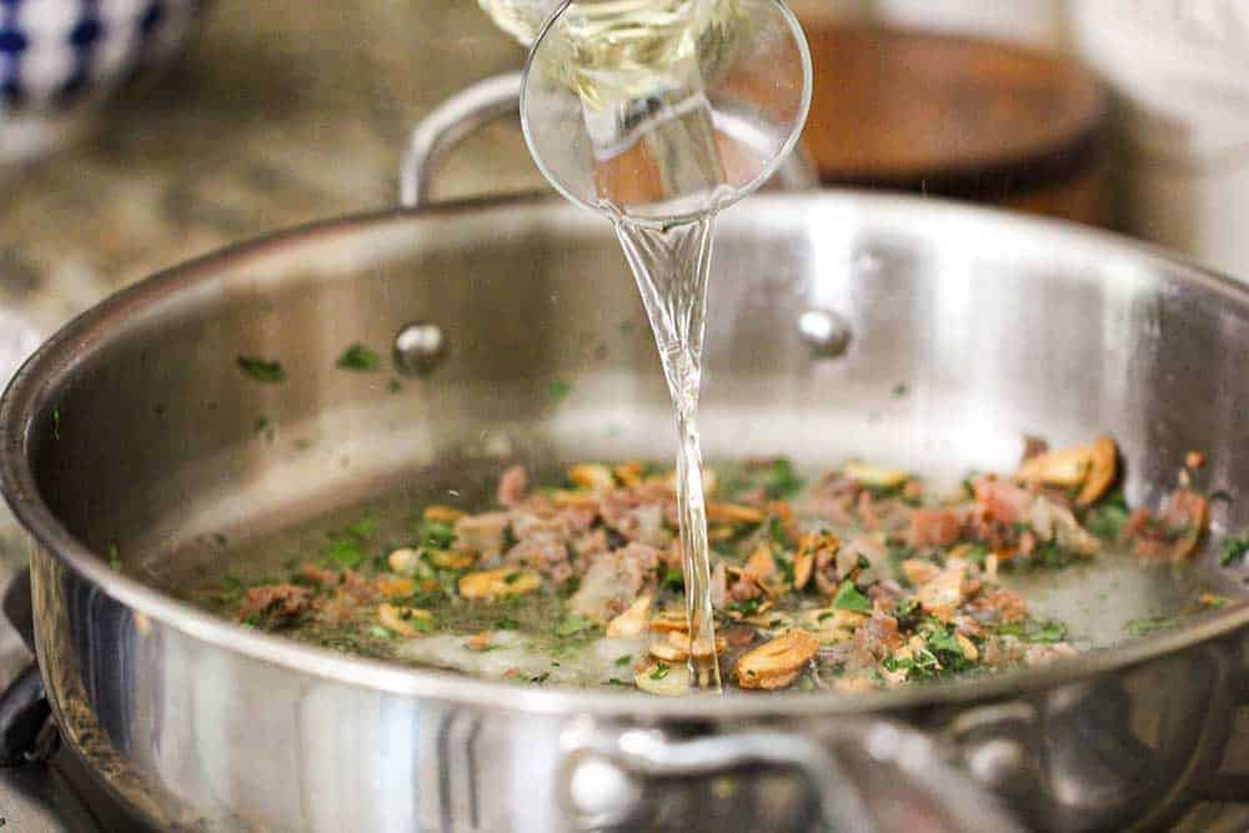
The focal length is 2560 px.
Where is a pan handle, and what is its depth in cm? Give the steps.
Pixel: (507, 104)
Endpoints: (414, 130), (803, 152)
Apparent size = sqrt((803 - 414)^2 + (152 - 130)^2) = 390 px
Physical size ≈ 10.5 cm
Distance from the camera = focal length * physical size / apparent size = 2560 * 10.5 / 390 = 68.9 cm
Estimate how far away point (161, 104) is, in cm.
103.0
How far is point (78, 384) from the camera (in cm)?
61.1
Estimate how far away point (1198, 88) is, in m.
0.882
